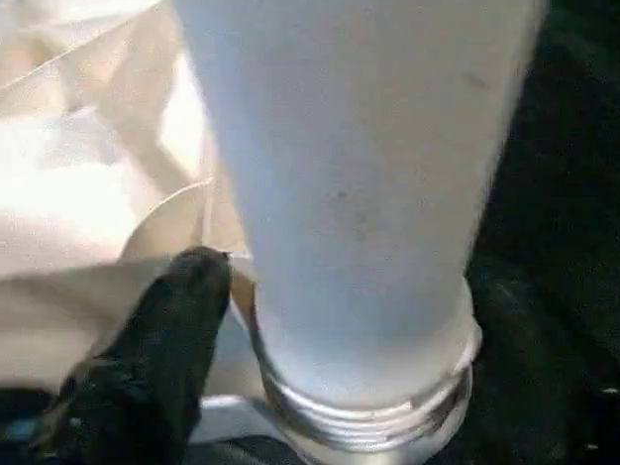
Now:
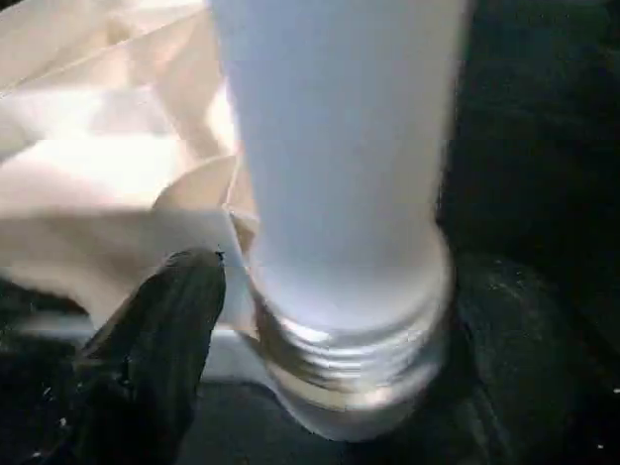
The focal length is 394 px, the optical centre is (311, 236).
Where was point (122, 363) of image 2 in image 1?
on the gripper
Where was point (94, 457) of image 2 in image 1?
on the gripper
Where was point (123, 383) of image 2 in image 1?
on the gripper
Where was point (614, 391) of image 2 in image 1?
on the gripper
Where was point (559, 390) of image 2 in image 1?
on the gripper
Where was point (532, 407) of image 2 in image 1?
on the gripper
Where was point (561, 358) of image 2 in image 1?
on the gripper
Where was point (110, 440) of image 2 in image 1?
on the gripper
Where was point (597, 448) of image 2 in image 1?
on the gripper
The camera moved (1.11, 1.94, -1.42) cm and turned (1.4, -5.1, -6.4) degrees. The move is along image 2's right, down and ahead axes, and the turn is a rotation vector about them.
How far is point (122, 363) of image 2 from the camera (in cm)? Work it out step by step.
In image 1: it moves with the camera, so can't triangulate
Estimated depth ≈ 6.0 cm
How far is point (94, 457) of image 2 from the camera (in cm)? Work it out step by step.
In image 1: it moves with the camera, so can't triangulate
Estimated depth ≈ 5.2 cm
